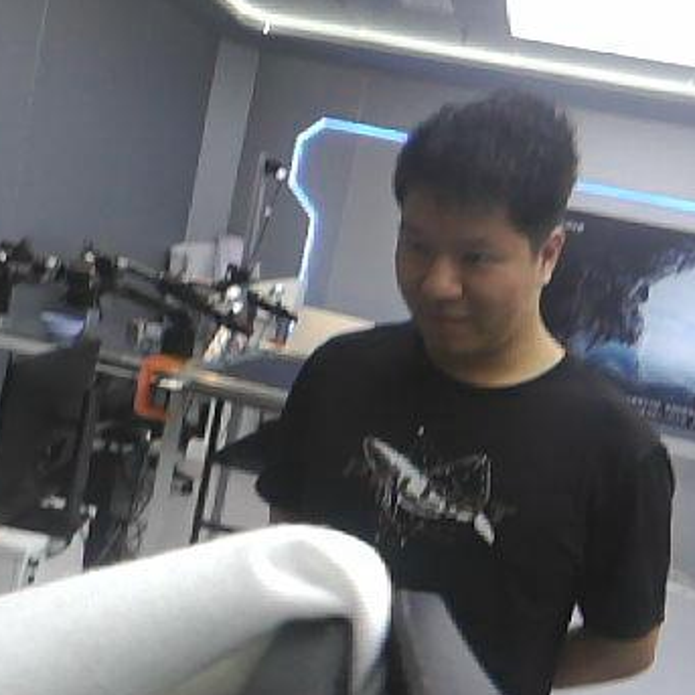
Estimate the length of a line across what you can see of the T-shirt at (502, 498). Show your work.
True span ≈ 50.5 cm
Endpoints: (324, 345), (653, 627)
Span in the image = √((653 - 324)² + (627 - 345)²) = 433 px
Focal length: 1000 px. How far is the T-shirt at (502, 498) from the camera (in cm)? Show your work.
Distance from the camera = focal length × true span / span in the image = 1000 × 50.5 / 433 = 116.6 cm
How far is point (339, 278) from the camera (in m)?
6.030
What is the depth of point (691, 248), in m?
5.378
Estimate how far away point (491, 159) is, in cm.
91.2
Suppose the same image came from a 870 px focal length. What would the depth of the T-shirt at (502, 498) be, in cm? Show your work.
Distance from the camera = focal length × true span / span in the image = 870 × 50.5 / 433 = 101.5 cm
